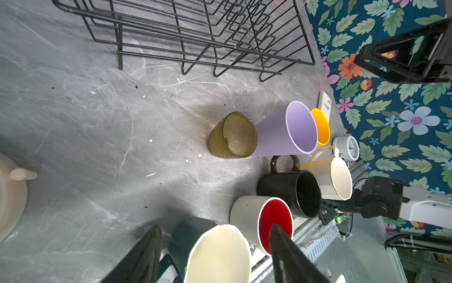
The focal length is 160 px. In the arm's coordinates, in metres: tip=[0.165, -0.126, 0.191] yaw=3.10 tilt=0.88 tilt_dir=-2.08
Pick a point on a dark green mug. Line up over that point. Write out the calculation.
Dark green mug: pixel (195, 235)
Spot straight below the gripper: (158, 210)
Error right in the picture ≈ 0.024 m
Error up in the picture ≈ -0.018 m
Picture right, in the arm's axes = (cos(yaw), sin(yaw)) = (cos(3.10), sin(3.10)) = (-0.999, 0.042)
Picture up, in the arm's axes = (-sin(yaw), cos(yaw)) = (-0.042, -0.999)
Move = error right × picture right + error up × picture up = 0.024 × (-0.999, 0.042) + (-0.018) × (-0.042, -0.999) = (-0.023, 0.019) m
Goal = tip + move = (0.165, -0.126) + (-0.023, 0.019) = (0.142, -0.107) m
Distance to move = √((-0.023)² + 0.019²) = 0.030 m
Already lined up (within 0.02 m)? 0.030 ≥ 0.02, so no
